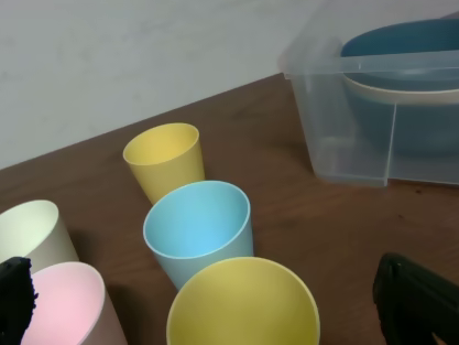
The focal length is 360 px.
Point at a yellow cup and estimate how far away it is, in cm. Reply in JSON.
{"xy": [243, 304], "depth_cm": 21.4}
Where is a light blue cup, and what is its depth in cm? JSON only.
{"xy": [197, 229], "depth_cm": 29.6}
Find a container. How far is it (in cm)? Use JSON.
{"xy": [412, 58], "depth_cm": 25.7}
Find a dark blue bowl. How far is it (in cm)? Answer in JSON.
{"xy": [434, 129], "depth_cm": 28.7}
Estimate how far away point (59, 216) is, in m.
0.30
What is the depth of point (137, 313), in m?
0.29
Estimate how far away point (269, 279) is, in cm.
20.3
